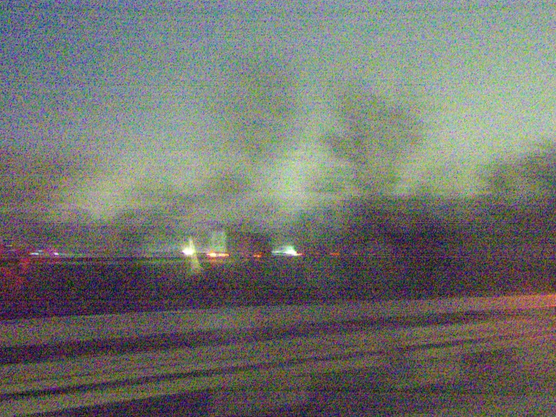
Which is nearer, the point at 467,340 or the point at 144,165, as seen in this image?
the point at 467,340

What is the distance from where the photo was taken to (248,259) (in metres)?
9.96

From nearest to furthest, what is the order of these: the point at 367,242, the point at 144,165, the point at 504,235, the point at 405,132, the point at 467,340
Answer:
the point at 467,340 → the point at 367,242 → the point at 144,165 → the point at 504,235 → the point at 405,132

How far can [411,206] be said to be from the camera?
1360 centimetres

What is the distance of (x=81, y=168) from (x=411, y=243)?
905 centimetres

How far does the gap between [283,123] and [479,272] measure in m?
8.34

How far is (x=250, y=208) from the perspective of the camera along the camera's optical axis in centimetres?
1136

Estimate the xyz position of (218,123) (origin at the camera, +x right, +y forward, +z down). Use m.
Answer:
(-1.09, 9.54, -1.47)

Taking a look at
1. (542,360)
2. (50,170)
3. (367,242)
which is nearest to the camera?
(542,360)

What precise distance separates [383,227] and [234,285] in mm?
6038

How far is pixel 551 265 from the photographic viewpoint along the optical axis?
16839 mm

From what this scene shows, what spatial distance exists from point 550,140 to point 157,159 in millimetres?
21341

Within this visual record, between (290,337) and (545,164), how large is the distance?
846 inches

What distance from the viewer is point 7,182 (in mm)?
7372

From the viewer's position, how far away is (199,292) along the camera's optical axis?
440 inches

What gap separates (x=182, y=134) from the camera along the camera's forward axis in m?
9.53

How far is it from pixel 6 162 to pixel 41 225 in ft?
3.51

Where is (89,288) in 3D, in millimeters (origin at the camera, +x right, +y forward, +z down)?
(-3561, 9641, 1455)

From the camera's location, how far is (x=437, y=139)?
1952cm

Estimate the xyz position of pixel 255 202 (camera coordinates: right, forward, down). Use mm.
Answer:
(-459, 10746, -106)

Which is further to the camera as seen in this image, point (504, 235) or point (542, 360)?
point (504, 235)

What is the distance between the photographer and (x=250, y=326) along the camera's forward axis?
13.7 ft

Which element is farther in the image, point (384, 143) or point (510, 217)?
point (384, 143)
